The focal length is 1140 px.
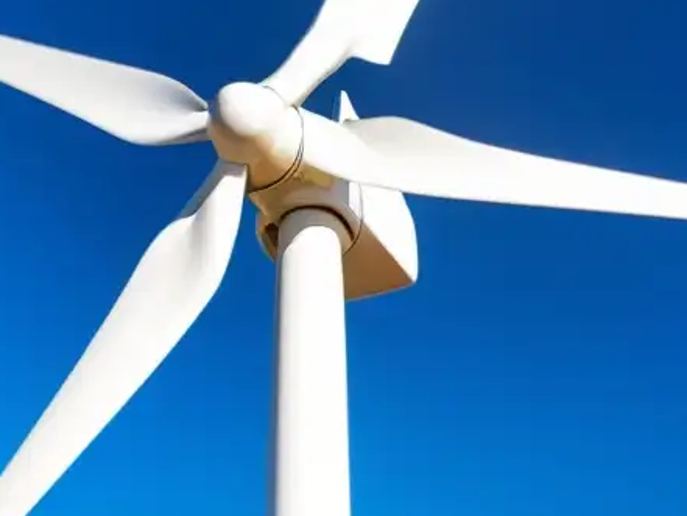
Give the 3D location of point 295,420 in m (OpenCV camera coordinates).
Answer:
(-0.30, 0.97, 6.89)

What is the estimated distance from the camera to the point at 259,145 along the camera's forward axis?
7.46m

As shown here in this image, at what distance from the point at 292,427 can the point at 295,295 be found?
0.93 meters

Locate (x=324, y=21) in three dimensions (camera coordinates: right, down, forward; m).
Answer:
(-0.15, -1.81, 8.62)

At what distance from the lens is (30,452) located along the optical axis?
7221 mm

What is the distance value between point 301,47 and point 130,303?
7.62 feet

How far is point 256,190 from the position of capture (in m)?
7.81

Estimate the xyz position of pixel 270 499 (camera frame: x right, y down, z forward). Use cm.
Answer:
(-44, 143, 686)

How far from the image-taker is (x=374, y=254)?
27.3 ft

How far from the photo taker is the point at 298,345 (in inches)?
279

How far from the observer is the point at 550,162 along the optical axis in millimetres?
7851

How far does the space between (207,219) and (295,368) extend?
1269mm

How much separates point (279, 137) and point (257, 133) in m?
0.16

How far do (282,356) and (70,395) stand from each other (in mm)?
1444

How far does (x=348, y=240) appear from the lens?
8084 mm

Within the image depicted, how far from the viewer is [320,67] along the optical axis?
8.39 meters

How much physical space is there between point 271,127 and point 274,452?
83.0 inches

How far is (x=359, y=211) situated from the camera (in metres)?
7.98
